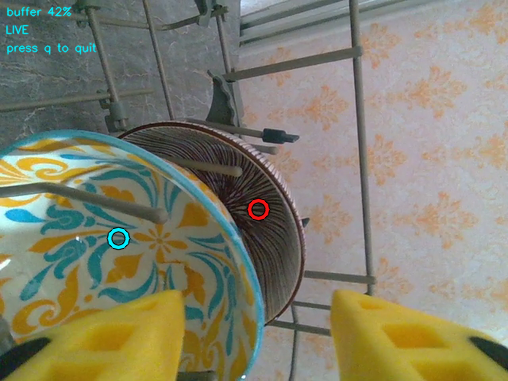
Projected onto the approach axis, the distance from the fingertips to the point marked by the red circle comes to 0.057 m.
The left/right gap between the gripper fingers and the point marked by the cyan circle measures 0.071 m to the left.
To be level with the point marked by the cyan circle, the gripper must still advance 0.063 m.
